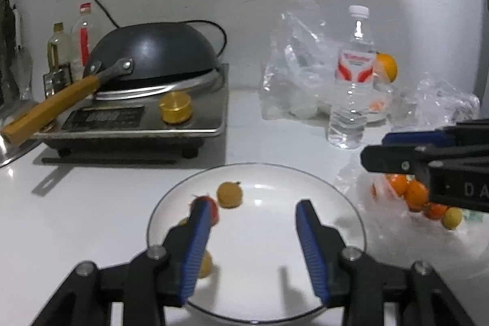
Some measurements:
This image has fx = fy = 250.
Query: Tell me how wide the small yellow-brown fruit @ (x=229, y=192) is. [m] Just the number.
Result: 0.025
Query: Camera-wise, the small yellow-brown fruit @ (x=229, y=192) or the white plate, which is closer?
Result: white plate
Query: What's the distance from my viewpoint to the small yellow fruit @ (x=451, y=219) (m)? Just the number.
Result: 0.199
